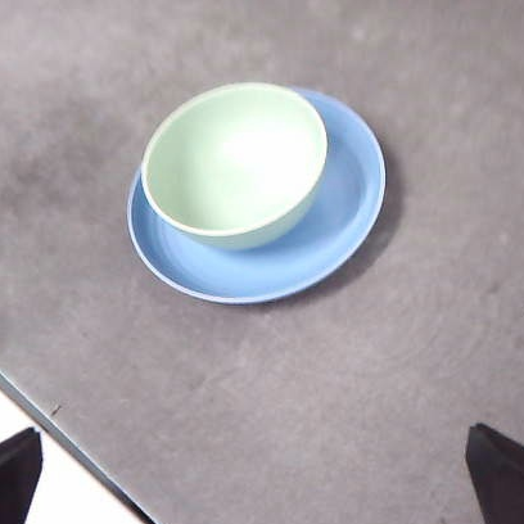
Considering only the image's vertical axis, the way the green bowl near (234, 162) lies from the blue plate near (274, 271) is up.
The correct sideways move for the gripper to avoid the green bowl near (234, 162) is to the right.
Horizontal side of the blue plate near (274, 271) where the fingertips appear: left
